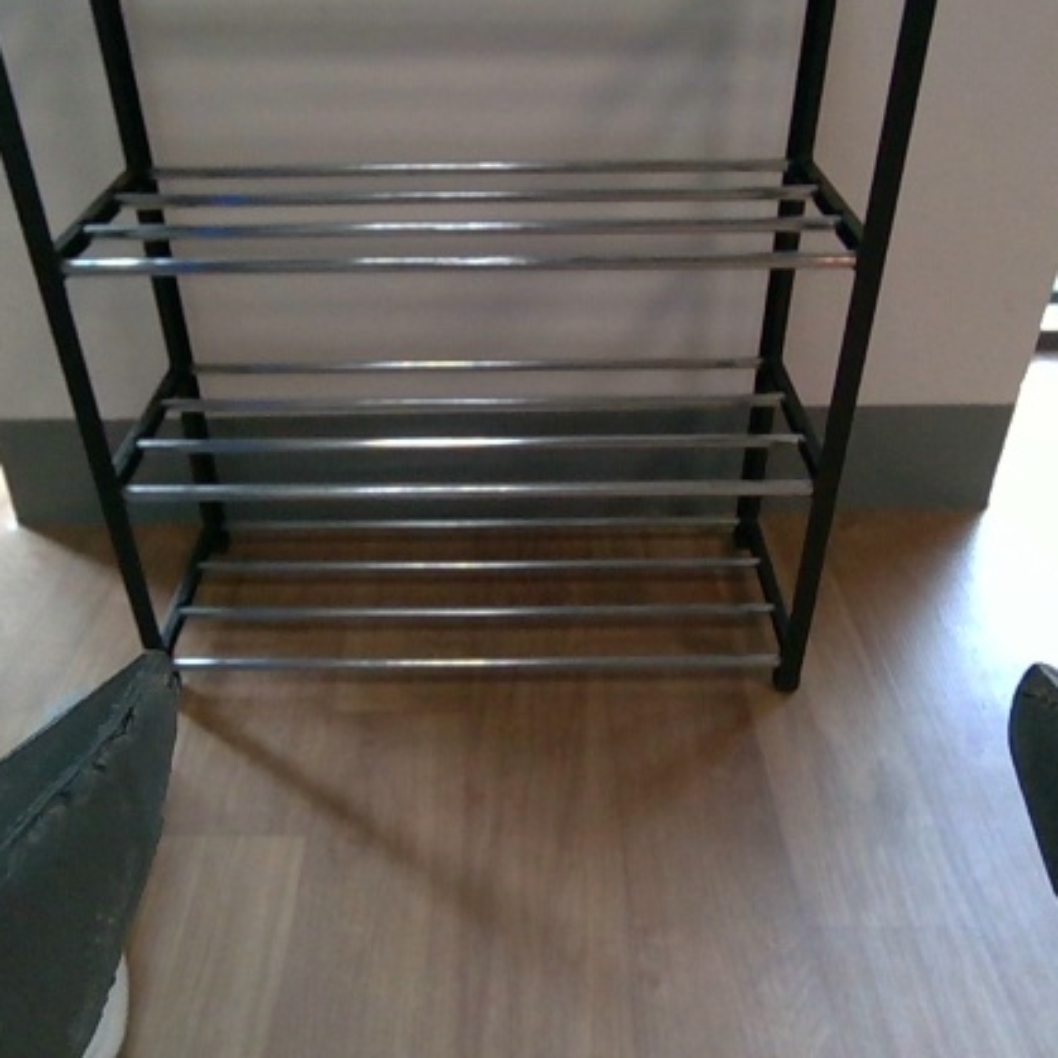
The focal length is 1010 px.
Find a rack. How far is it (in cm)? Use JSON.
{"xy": [650, 508], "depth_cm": 94.6}
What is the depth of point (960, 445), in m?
0.918
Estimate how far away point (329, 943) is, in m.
0.608
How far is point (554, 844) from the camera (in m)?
0.666
